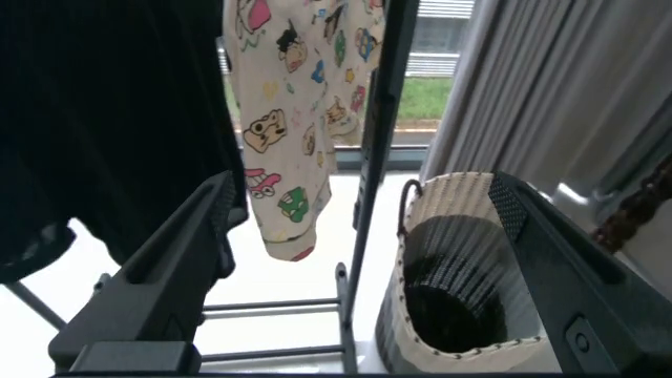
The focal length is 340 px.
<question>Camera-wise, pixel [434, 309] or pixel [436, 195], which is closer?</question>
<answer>pixel [436, 195]</answer>
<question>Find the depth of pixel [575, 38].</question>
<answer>approx. 842 millimeters</answer>
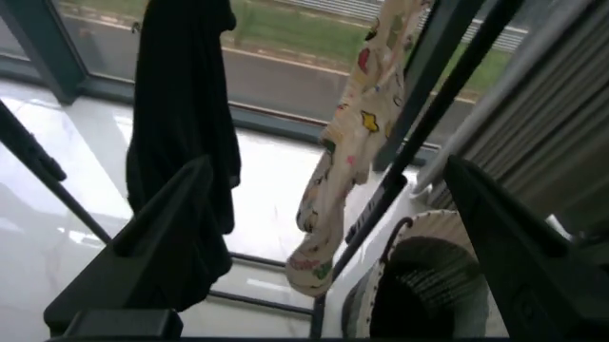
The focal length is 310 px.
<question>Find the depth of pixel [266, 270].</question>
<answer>approx. 1202 millimeters</answer>
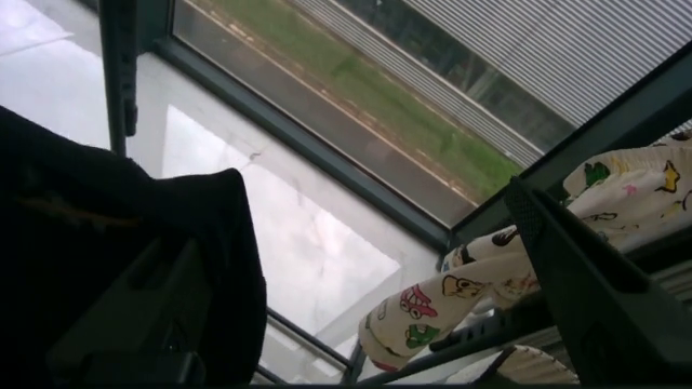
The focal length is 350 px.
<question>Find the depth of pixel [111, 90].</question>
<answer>approx. 576 millimeters</answer>
